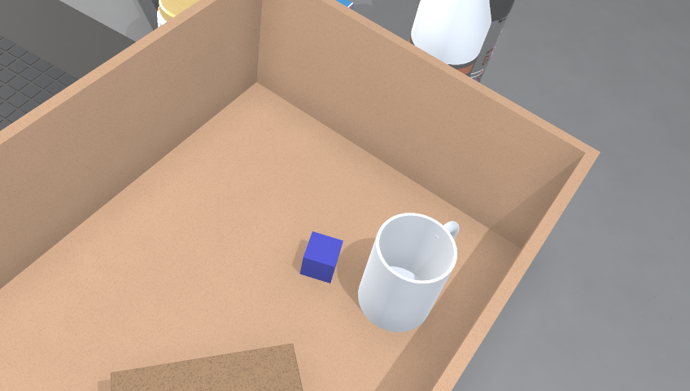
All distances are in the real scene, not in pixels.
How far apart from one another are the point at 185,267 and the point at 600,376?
43.1cm

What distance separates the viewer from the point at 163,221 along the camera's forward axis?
2.371ft

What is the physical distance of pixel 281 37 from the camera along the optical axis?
78.5 cm

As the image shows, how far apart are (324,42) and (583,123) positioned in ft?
1.254

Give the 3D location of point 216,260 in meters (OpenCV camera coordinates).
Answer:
(-0.130, 0.066, 0.705)

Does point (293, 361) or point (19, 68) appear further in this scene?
point (19, 68)

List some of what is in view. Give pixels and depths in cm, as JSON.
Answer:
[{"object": "block", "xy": [320, 257], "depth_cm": 68.7}, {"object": "mug", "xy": [412, 258], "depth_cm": 71.0}]

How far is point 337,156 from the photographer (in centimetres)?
81.1

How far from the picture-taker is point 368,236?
0.750 meters

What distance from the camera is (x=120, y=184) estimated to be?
72.7 cm

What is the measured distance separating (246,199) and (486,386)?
12.39 inches

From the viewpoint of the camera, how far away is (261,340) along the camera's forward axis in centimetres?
66.0

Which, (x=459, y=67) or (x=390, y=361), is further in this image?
(x=459, y=67)

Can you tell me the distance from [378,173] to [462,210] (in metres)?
0.105

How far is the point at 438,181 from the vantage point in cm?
78.2

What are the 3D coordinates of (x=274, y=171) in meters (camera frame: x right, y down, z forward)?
(-0.080, -0.027, 0.784)

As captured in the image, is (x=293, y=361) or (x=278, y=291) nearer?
(x=293, y=361)

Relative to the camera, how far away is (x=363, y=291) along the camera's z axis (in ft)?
2.233
